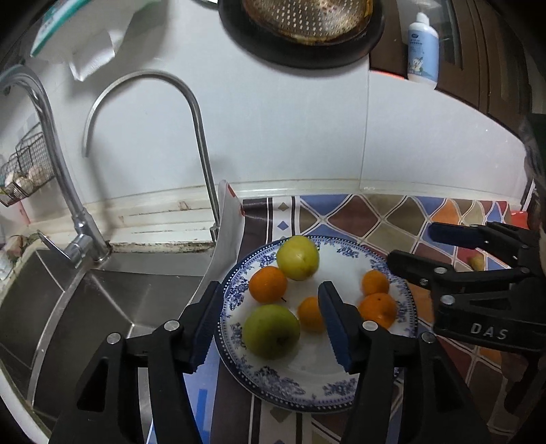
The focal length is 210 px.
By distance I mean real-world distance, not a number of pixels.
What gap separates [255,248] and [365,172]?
8.61 inches

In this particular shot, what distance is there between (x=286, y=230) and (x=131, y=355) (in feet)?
0.912

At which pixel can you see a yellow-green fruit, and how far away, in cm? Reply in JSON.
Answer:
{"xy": [298, 258], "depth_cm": 22.2}

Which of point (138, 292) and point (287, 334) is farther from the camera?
point (138, 292)

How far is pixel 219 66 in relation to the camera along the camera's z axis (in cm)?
21.7

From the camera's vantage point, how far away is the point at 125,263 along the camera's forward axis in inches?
11.89

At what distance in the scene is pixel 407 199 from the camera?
307 millimetres

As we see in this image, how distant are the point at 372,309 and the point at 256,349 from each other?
0.354 feet

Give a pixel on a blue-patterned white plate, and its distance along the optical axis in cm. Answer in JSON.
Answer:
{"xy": [307, 365], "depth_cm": 15.8}

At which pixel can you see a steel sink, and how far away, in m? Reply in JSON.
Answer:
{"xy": [113, 301], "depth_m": 0.243}

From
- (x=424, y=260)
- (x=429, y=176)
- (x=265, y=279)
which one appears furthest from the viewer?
(x=429, y=176)

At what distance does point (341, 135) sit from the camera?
0.279 m

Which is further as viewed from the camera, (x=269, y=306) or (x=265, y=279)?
(x=265, y=279)

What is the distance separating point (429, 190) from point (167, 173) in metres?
0.489

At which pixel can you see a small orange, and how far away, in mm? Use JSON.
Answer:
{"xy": [311, 314], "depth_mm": 175}

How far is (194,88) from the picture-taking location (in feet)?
0.769

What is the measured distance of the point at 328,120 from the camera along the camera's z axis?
26.7 centimetres

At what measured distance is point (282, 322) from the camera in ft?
0.519

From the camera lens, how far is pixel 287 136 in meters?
0.284

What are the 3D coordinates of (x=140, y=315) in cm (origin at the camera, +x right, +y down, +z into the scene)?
(-17.7, 11.2, 22.8)

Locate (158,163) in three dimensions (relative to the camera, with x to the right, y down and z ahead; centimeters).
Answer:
(-19.1, -11.6, 30.6)

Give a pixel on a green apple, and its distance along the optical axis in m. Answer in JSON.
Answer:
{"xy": [271, 331], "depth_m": 0.151}
